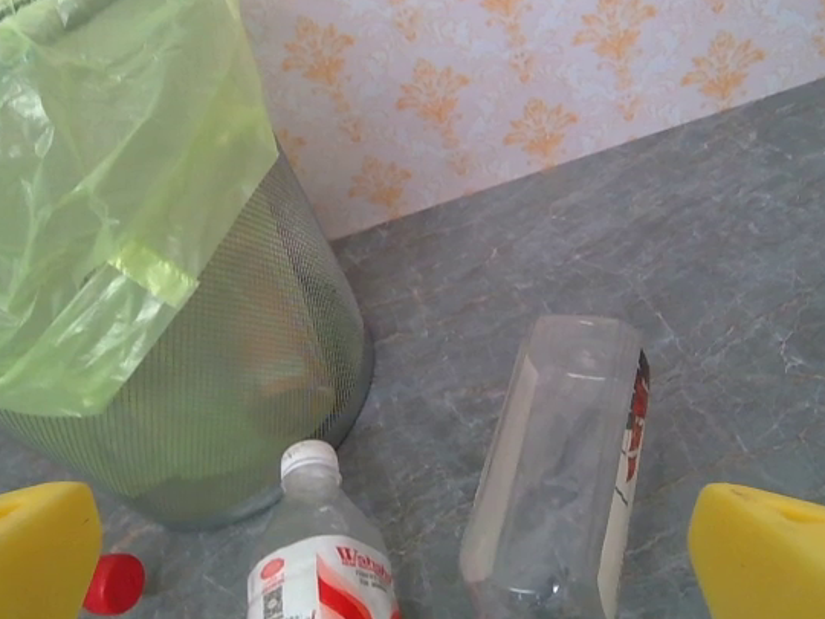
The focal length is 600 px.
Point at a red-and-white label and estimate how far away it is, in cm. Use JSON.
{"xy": [323, 589], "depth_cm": 25.1}
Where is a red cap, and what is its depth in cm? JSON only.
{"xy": [116, 586], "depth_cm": 32.5}
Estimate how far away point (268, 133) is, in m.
0.271
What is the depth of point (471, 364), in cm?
39.0
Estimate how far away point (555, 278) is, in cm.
41.4
